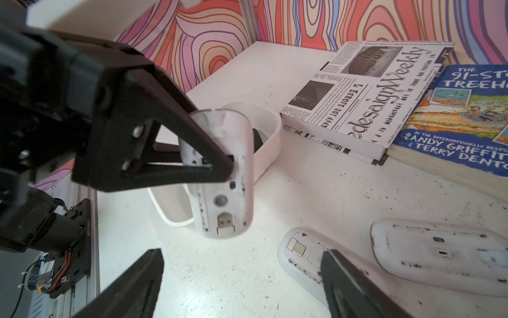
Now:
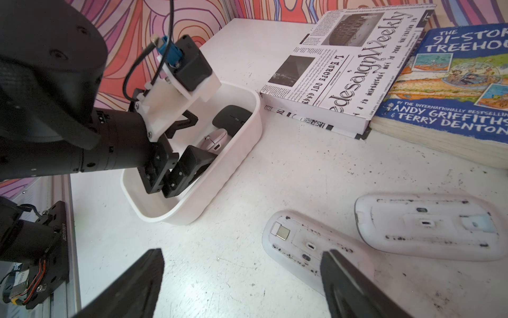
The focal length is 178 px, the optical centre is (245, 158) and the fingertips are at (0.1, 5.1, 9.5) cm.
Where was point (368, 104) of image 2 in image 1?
[386, 133]
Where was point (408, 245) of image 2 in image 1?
[424, 273]
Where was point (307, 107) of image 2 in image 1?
[325, 131]
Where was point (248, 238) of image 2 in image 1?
[264, 251]
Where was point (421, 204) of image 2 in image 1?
[437, 234]
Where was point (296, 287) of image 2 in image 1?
[310, 304]
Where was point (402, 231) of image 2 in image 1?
[418, 259]
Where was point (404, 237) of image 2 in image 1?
[420, 265]
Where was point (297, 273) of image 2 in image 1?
[312, 290]
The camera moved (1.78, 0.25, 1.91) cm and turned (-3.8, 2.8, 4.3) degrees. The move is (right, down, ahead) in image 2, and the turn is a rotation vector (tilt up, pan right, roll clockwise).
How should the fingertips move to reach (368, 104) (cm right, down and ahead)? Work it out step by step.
Same point in image 1: (386, 133)
Lens distortion: small
Without the rotation = (386, 133) rotated by (3.8, -2.8, -4.3) degrees = (371, 112)
Shift in y = 112 - 104 = 8 px, too small to triangulate
Depth ≈ 23.4 cm
Right of the camera ≈ 16.3 cm
Down from the camera ≈ -6.6 cm
From the fingertips = (right, down, depth) - fingertips = (16.3, -6.6, 23.4) - (0.1, 5.1, 9.5) = (16.2, -11.7, 13.9) cm
Between the fingers? no
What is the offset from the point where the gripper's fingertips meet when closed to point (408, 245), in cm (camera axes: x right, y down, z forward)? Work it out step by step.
Same point in image 1: (424, 273)
Lens distortion: small
Without the rotation = (424, 273) rotated by (3.8, -2.8, -4.3) degrees = (408, 240)
Shift in y = 240 - 245 = -5 px, too small to triangulate
Depth ≈ 16.9 cm
Right of the camera ≈ 15.5 cm
Down from the camera ≈ 7.7 cm
From the fingertips = (right, down, depth) - fingertips = (15.5, 7.7, 16.9) - (0.1, 5.1, 9.5) = (15.4, 2.6, 7.4) cm
Between the fingers? no
